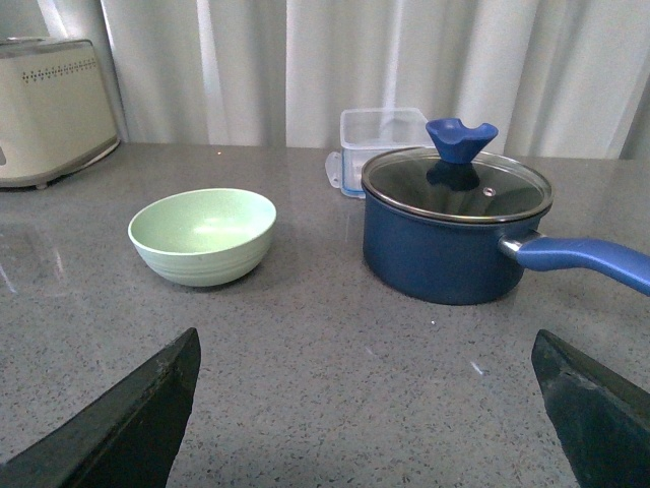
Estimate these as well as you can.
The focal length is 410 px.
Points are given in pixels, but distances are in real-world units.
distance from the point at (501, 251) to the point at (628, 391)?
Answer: approx 25.5 centimetres
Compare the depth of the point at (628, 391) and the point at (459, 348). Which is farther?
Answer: The more distant is the point at (459, 348).
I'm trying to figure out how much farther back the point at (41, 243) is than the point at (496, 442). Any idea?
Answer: Around 21.2 centimetres, I think.
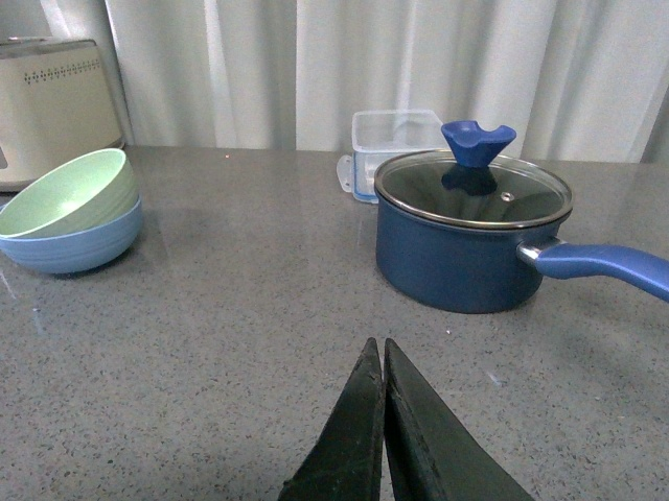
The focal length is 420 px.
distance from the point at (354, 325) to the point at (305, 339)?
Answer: approx 4.2 centimetres
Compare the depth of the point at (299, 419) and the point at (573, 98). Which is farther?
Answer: The more distant is the point at (573, 98).
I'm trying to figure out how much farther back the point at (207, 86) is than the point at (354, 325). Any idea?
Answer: Around 37.6 centimetres, I think.
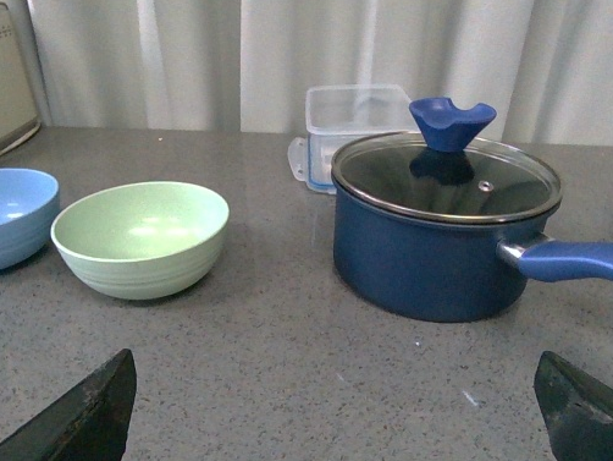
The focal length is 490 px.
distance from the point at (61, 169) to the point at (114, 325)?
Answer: approx 35.7 centimetres
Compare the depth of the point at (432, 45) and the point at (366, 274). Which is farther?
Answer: The more distant is the point at (432, 45).
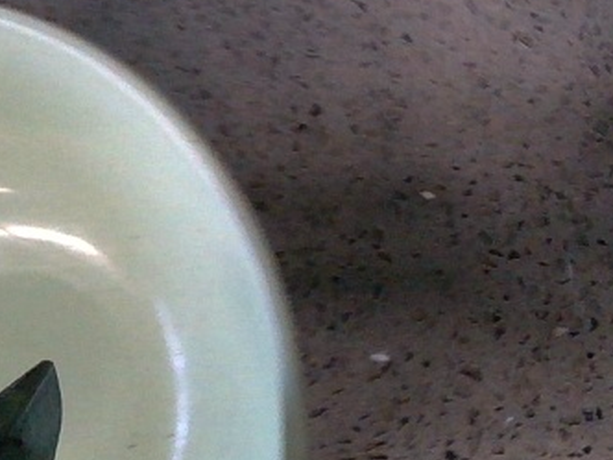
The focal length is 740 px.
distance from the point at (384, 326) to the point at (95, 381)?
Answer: approx 5.9 centimetres
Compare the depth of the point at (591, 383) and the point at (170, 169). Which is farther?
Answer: The more distant is the point at (591, 383).
